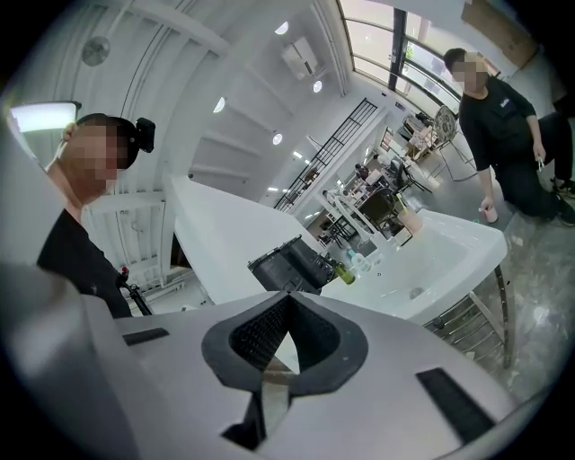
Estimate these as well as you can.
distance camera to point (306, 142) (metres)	5.5
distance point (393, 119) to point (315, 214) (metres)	5.2
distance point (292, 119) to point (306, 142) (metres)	1.2
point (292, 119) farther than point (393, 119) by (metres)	1.5
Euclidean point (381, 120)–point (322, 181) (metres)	3.5
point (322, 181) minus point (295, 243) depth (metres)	3.3
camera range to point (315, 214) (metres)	6.4
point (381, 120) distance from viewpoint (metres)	3.8
